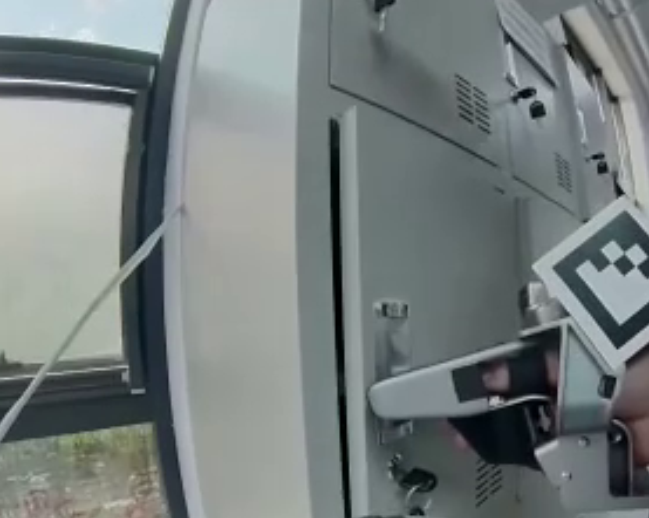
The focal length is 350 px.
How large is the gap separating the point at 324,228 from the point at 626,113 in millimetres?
7110

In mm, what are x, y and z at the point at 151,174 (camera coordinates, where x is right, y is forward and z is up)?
(-425, 869, 218)

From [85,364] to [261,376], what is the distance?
2.490 feet

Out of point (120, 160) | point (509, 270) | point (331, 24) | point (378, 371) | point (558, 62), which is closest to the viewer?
point (378, 371)

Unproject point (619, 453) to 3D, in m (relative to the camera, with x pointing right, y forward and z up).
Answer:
(0.166, 0.137, -0.102)

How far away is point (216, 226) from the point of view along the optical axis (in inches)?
16.74

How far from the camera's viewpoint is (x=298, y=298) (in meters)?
0.25

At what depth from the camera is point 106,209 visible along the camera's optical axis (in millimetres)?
908

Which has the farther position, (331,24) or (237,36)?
(237,36)

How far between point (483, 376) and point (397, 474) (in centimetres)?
13.6

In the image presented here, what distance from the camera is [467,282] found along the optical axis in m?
0.35

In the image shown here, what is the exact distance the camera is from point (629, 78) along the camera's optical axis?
4.42 metres

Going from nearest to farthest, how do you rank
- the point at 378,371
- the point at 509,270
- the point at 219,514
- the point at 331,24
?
1. the point at 378,371
2. the point at 331,24
3. the point at 509,270
4. the point at 219,514

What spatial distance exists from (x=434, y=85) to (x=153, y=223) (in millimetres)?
719

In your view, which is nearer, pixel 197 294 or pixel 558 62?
pixel 197 294

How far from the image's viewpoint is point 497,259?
0.39 meters

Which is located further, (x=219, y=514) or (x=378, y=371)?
(x=219, y=514)

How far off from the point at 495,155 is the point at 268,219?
12.21 inches

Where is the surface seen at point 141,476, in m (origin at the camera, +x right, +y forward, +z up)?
(-0.514, 0.793, -0.552)

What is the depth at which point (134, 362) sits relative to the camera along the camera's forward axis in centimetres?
78.4

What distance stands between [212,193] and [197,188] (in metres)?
0.09

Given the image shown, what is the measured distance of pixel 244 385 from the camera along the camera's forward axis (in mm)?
329

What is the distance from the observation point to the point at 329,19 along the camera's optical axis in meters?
0.31
